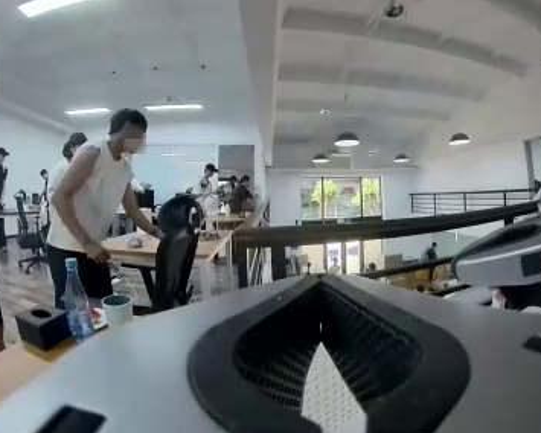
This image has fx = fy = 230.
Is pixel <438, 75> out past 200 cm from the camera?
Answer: Yes.
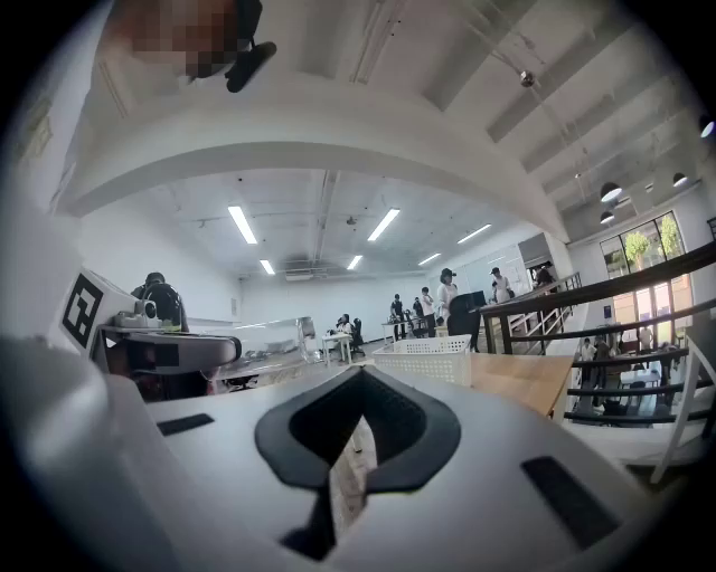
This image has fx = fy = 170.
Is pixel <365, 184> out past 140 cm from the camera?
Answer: Yes.
